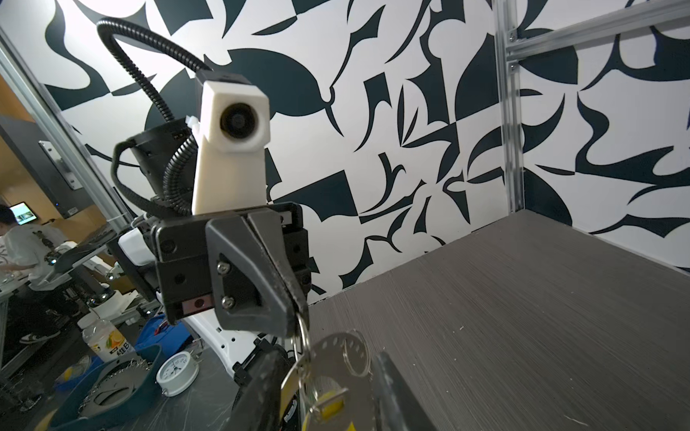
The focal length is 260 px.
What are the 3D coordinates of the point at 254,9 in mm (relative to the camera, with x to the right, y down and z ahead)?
(-193, -409, 534)

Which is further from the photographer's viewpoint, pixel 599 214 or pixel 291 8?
pixel 599 214

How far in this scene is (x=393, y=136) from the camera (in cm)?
69.7

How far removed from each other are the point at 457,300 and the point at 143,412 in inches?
30.07

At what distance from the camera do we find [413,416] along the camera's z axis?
0.205 feet

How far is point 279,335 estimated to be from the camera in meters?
0.115

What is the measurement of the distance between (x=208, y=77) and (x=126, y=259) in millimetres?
411

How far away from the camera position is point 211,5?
51.5 cm

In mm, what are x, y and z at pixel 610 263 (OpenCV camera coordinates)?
(531, 89, 553)

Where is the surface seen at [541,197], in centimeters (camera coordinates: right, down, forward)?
(54.7, -4.6, 76.0)

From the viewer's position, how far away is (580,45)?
54.7 centimetres

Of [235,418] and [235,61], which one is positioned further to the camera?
[235,61]

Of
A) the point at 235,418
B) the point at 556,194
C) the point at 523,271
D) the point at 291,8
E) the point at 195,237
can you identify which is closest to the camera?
the point at 235,418

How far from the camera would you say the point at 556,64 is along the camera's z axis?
1.963 feet

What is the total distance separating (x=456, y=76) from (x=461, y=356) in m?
0.616

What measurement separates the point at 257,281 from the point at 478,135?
31.24 inches

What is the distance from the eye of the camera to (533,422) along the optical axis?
1.230ft

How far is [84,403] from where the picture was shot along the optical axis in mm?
596

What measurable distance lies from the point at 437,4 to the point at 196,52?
1.824ft

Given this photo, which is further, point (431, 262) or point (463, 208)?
point (463, 208)

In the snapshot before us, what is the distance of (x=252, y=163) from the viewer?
16.3 cm

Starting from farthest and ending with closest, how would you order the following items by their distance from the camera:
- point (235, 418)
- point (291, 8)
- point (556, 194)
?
point (556, 194) → point (291, 8) → point (235, 418)

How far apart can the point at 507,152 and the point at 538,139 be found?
0.083m
